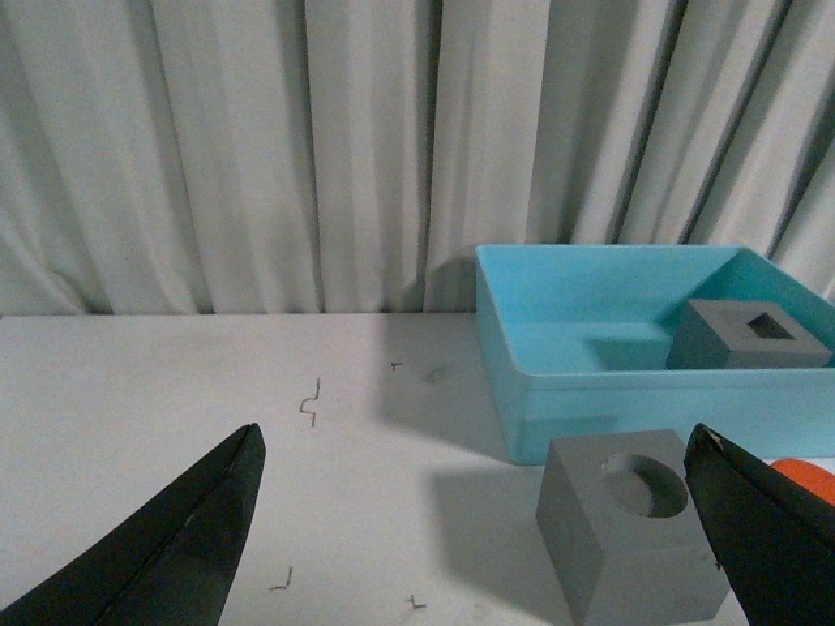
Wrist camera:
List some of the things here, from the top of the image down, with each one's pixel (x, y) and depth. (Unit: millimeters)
gray block with hole: [710, 334]; 469 mm
gray block with hole: [617, 518]; 292 mm

